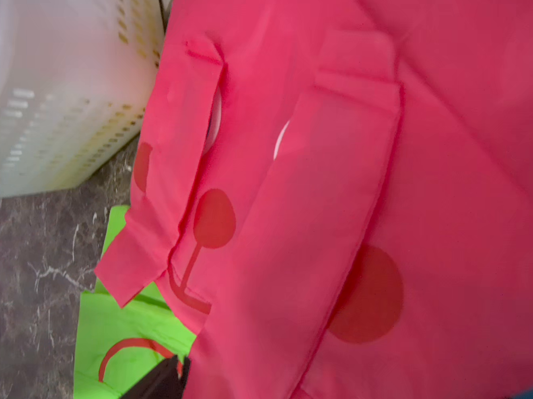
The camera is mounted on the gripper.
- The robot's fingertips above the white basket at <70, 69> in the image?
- no
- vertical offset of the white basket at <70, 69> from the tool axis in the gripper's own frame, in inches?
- 3.6 in up
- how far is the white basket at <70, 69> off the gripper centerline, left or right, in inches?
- 5.5 in to the left
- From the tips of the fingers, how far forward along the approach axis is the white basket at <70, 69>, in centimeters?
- approx. 11.4 cm
